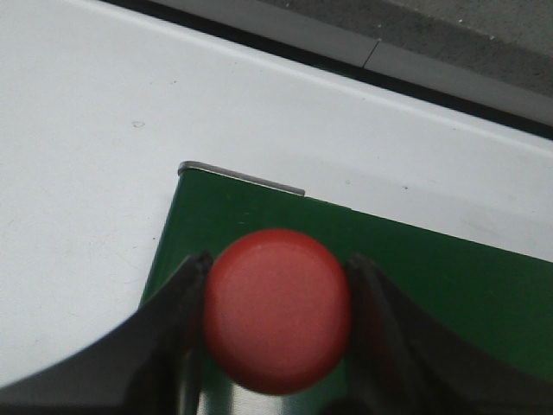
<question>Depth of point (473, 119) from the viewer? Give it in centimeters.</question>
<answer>43.5 centimetres from the camera.</answer>
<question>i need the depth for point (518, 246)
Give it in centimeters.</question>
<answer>Its depth is about 37.7 centimetres.</answer>
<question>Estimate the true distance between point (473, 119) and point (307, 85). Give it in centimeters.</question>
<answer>They're about 17.6 centimetres apart.</answer>
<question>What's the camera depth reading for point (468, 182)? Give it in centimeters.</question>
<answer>Estimated at 39.7 centimetres.</answer>
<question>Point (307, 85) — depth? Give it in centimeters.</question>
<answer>Maybe 40.2 centimetres.</answer>
